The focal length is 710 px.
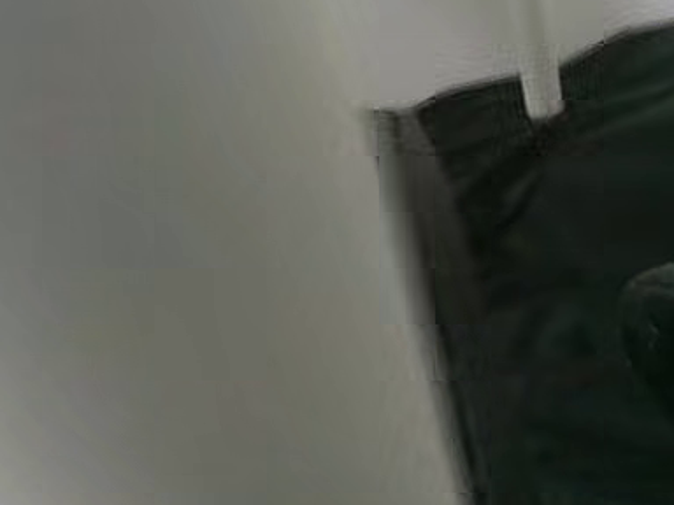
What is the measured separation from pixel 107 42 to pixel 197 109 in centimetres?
1.2

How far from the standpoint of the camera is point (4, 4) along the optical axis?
5.2 cm

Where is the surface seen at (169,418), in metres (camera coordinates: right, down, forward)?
(-0.012, 0.012, 0.052)

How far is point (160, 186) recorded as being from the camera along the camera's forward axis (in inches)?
2.44

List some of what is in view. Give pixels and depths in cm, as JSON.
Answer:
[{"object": "leg", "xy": [136, 241], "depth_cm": 5.6}]

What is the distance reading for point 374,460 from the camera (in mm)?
58

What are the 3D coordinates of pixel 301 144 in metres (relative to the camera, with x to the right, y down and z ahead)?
(-0.004, -0.013, 0.088)

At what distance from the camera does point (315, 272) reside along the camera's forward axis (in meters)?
0.059

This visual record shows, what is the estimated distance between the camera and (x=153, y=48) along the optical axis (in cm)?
7.4

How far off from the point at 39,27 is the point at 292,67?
57 millimetres

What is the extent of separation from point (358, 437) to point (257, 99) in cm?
4.8

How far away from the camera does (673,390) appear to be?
0.084m

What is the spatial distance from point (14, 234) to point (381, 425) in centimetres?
3.2

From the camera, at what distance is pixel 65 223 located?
0.055m

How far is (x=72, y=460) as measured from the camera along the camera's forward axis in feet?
0.169
